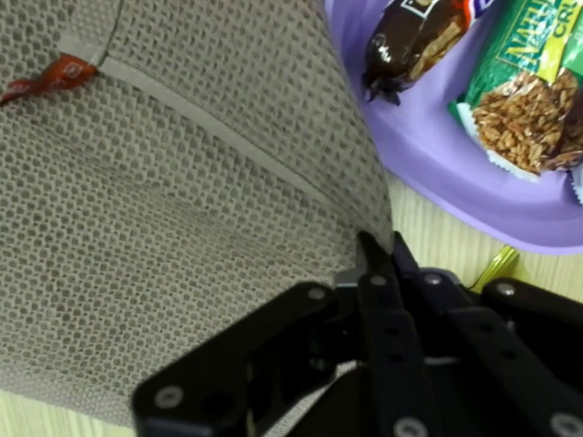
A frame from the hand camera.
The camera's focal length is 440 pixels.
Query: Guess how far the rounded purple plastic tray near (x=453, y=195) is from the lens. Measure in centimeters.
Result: About 20.4 centimeters.
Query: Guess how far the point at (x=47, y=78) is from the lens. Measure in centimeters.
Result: About 18.4 centimeters.
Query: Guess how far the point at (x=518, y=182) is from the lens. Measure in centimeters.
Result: About 21.5 centimeters.
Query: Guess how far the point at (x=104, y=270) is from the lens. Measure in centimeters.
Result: About 20.3 centimeters.
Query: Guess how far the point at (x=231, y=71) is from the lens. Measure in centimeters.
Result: About 17.0 centimeters.
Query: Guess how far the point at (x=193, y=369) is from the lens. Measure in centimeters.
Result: About 9.1 centimeters.
